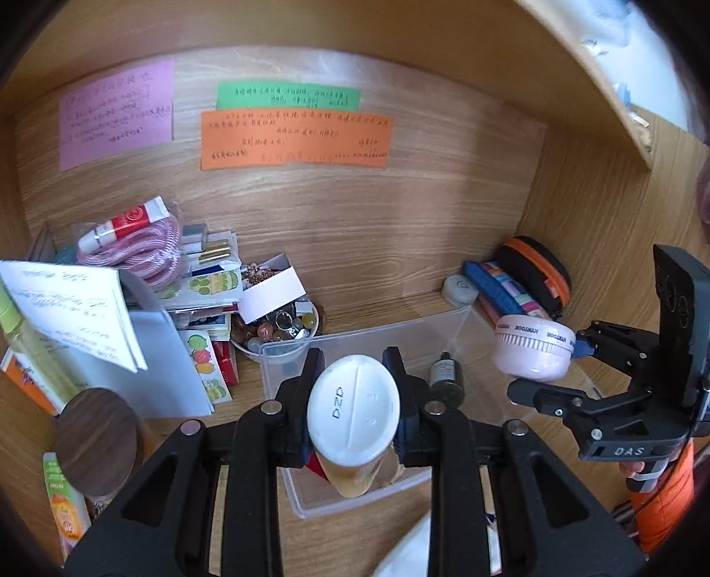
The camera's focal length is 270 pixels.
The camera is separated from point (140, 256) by 170 millimeters.
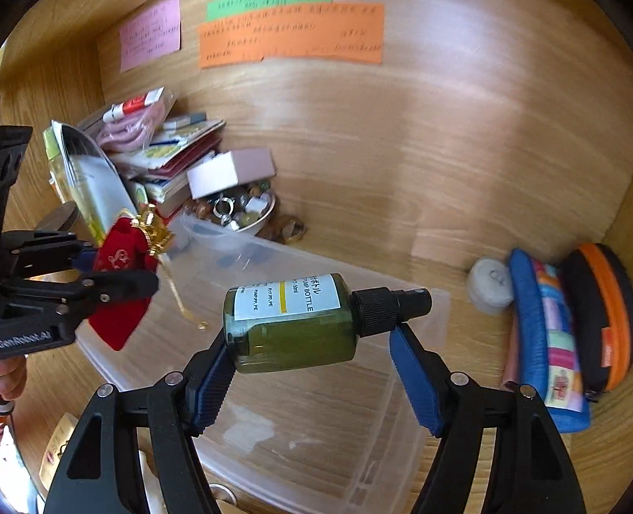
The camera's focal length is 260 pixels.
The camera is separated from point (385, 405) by 178 millimeters.
